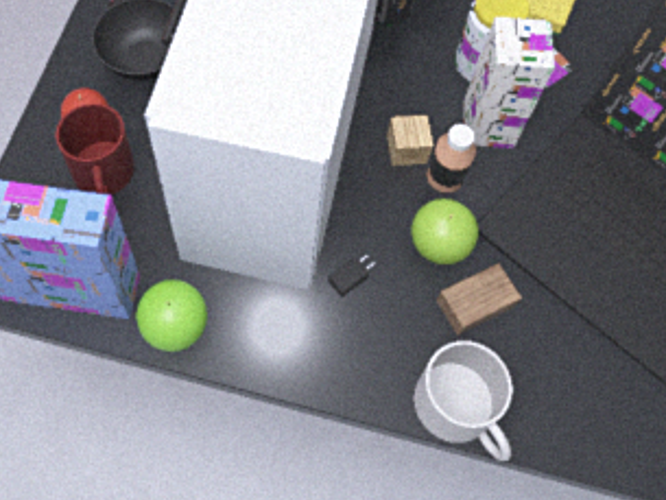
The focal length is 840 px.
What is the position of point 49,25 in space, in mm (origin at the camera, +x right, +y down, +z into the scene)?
(-698, -549, 1965)

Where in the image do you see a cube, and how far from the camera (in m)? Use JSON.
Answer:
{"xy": [409, 140], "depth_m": 1.090}

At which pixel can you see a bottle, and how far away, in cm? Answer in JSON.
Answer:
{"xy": [453, 160], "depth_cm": 104.5}

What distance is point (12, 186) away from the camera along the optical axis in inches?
32.73

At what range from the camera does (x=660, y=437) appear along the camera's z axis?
3.328 ft

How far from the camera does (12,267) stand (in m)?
0.90

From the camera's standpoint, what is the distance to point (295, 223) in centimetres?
88.2

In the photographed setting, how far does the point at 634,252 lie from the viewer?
1088 millimetres

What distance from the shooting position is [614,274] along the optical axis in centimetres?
107.6

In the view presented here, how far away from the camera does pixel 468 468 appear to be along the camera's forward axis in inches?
64.51

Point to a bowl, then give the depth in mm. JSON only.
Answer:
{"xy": [134, 38], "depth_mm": 1174}

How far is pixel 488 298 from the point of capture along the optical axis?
102.8 centimetres

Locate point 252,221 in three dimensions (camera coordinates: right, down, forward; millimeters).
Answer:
(-87, -31, 900)

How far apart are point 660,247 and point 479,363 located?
29.4cm
